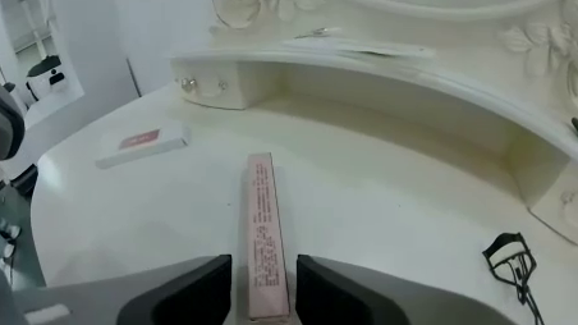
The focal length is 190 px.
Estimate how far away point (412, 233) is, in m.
0.118
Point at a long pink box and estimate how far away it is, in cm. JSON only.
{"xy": [264, 224], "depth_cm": 12.2}
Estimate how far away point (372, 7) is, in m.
0.183
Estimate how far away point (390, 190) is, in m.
0.151
